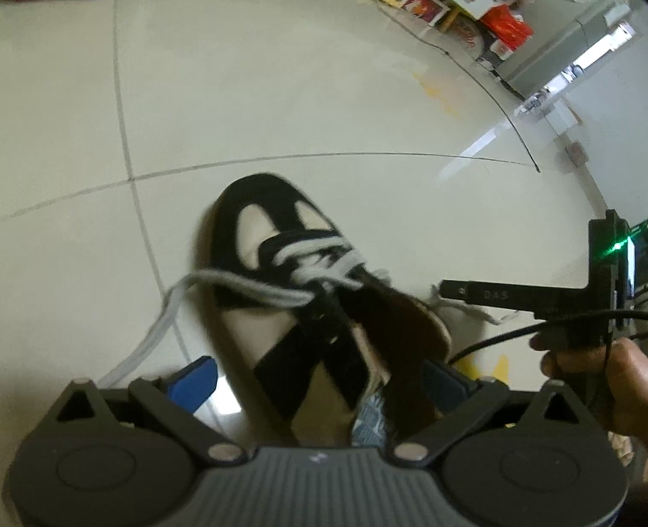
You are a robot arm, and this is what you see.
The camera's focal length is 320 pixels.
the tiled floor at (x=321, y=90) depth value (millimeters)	357
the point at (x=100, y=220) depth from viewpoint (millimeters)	170
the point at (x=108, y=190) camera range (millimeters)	180
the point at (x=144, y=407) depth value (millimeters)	69
